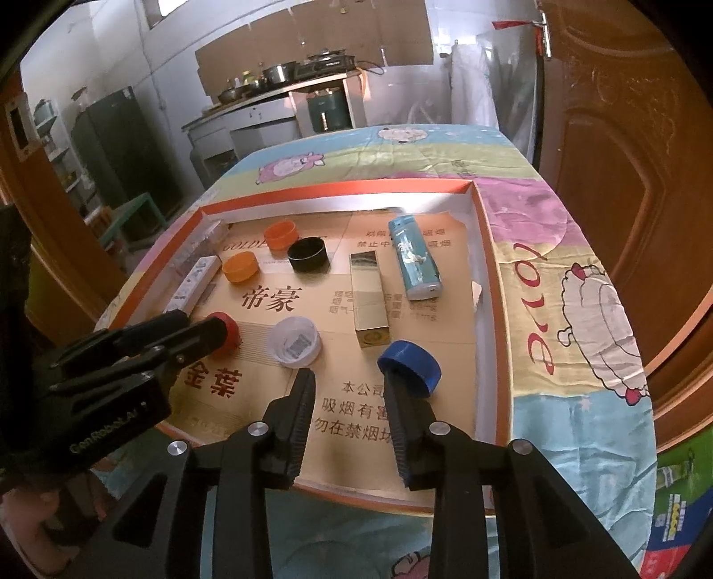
Prompt: If a line-scan sensor read this frame column by column starting from the left edge, which would it capture first, the white cap at (293, 340) or the blue cap at (402, 356)? Return JSON.
Response: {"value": "the white cap"}

Prompt: When pixel columns are numbered from the right, which object has the smaller column index, the blue cap at (402, 356) or the white cap at (293, 340)? Return JSON.
Response: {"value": "the blue cap"}

